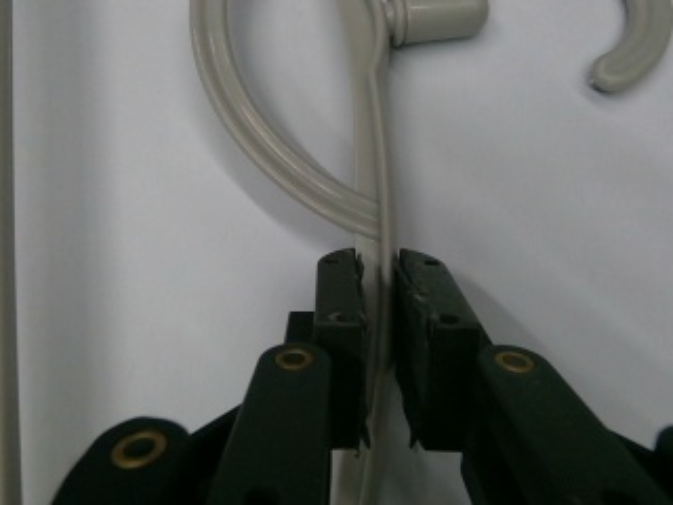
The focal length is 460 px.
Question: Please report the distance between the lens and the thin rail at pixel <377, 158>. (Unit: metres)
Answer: The thin rail at pixel <377, 158> is at a depth of 0.100 m.

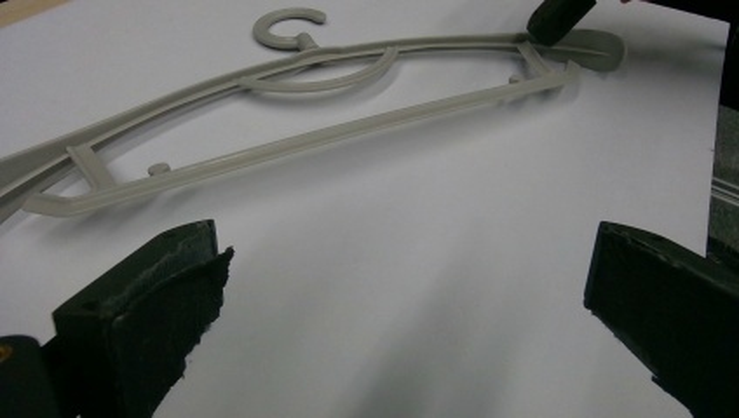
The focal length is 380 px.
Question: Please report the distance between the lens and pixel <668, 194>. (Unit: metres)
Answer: Pixel <668, 194> is at a depth of 0.228 m.

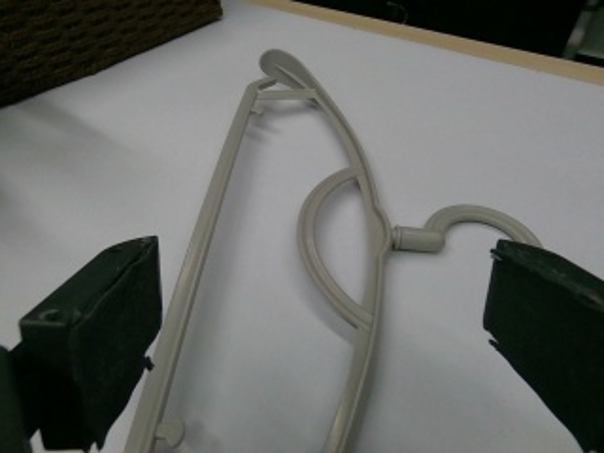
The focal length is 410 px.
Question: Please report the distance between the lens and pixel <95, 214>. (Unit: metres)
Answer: Pixel <95, 214> is at a depth of 0.259 m.

